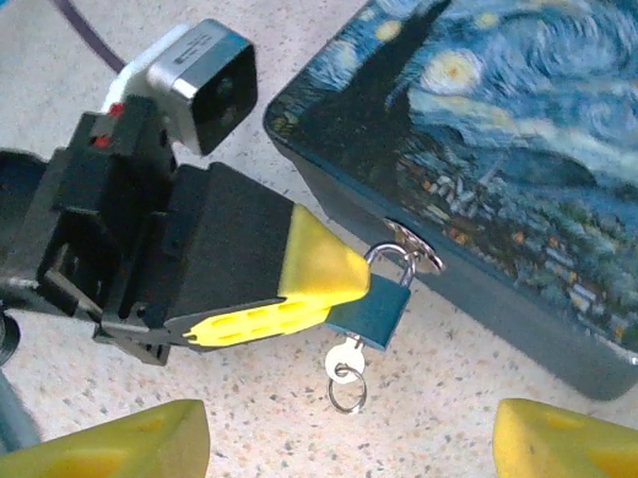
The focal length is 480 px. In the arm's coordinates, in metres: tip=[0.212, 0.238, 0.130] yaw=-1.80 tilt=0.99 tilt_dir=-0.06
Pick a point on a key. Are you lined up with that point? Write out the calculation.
Key: at (344, 360)
Going straight down, the gripper lands at: (426, 469)
Gap right in the picture ≈ -0.021 m
Gap up in the picture ≈ 0.033 m
Picture right, in the arm's axes = (cos(yaw), sin(yaw)) = (cos(-1.80), sin(-1.80)) = (-0.227, -0.974)
Picture up, in the arm's axes = (-sin(yaw), cos(yaw)) = (0.974, -0.227)
Move = gap right × picture right + gap up × picture up = -0.021 × (-0.227, -0.974) + 0.033 × (0.974, -0.227) = (0.037, 0.013) m
New position = tip + move = (0.212, 0.238) + (0.037, 0.013) = (0.249, 0.251) m
Distance to move = √(0.037² + 0.013²) = 0.039 m
Lined up (within 0.02 m)? 0.039 ≥ 0.02, so no
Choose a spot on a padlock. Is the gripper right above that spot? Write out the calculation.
Padlock: at (384, 309)
Going straight down, the gripper lands at: (426, 469)
Gap right in the picture ≈ -0.004 m
Gap up in the picture ≈ 0.049 m
Picture right, in the arm's axes = (cos(yaw), sin(yaw)) = (cos(-1.80), sin(-1.80)) = (-0.227, -0.974)
Picture up, in the arm's axes = (-sin(yaw), cos(yaw)) = (0.974, -0.227)
Move = gap right × picture right + gap up × picture up = -0.004 × (-0.227, -0.974) + 0.049 × (0.974, -0.227) = (0.049, -0.007) m
New position = tip + move = (0.212, 0.238) + (0.049, -0.007) = (0.261, 0.231) m
Distance to move = √(0.049² + (-0.007)²) = 0.049 m
Lined up (within 0.02 m)? 0.049 ≥ 0.02, so no
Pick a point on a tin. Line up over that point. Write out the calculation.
Tin: at (538, 130)
Going straight down, the gripper lands at: (426, 469)
Gap right in the picture ≈ 0.057 m
Gap up in the picture ≈ 0.100 m
Picture right, in the arm's axes = (cos(yaw), sin(yaw)) = (cos(-1.80), sin(-1.80)) = (-0.227, -0.974)
Picture up, in the arm's axes = (-sin(yaw), cos(yaw)) = (0.974, -0.227)
Move = gap right × picture right + gap up × picture up = 0.057 × (-0.227, -0.974) + 0.100 × (0.974, -0.227) = (0.084, -0.078) m
New position = tip + move = (0.212, 0.238) + (0.084, -0.078) = (0.296, 0.160) m
Distance to move = √(0.084² + (-0.078)²) = 0.115 m
Lined up before the move (within 0.02 m)? 0.115 ≥ 0.02, so no
